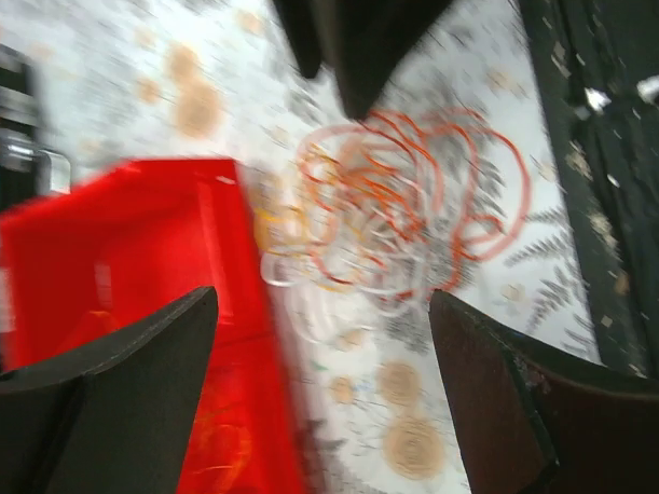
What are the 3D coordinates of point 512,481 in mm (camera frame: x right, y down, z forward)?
(37, 47, 84)

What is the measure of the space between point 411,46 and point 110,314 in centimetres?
32.1

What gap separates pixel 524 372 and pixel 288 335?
9.19 inches

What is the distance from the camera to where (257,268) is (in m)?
0.280

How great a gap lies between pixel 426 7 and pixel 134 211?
251mm

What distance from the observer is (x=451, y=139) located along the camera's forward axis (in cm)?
26.3

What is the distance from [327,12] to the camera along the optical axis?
14.2 centimetres

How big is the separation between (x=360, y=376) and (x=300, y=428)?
60 millimetres

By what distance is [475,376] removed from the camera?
4.12 inches

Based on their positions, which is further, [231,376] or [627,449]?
[231,376]

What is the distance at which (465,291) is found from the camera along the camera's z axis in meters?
0.258

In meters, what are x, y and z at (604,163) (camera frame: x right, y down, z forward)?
(0.156, -0.047, 0.239)

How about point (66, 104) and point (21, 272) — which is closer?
point (21, 272)

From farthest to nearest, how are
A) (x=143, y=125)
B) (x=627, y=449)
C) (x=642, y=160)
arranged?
(x=143, y=125)
(x=642, y=160)
(x=627, y=449)

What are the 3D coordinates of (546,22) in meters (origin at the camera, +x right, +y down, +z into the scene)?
(0.128, -0.133, 0.249)

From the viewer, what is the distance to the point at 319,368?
0.292 m

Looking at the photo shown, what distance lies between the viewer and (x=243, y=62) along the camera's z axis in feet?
1.041

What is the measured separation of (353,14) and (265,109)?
0.175 m

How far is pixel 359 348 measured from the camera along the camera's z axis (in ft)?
0.924

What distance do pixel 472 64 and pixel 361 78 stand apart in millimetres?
126

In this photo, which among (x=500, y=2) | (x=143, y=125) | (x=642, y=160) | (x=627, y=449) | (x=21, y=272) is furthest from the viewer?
(x=143, y=125)

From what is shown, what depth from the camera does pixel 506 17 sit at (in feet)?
0.827

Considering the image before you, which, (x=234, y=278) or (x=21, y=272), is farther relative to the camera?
(x=21, y=272)
